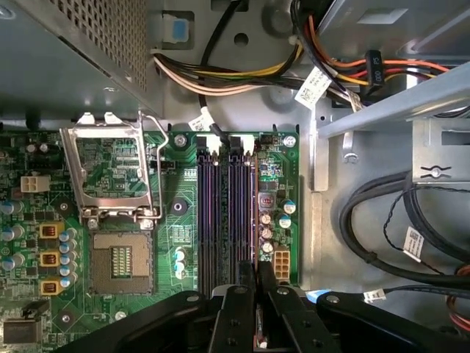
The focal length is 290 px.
[request] How wide is the cpu socket seen at column 121, row 260 from the gripper's point of view?
[reply] About 4.1 cm.
[request] Can you measure the cpu socket seen at column 121, row 260 to the ram seen at column 255, row 221?
[reply] About 9.2 cm.
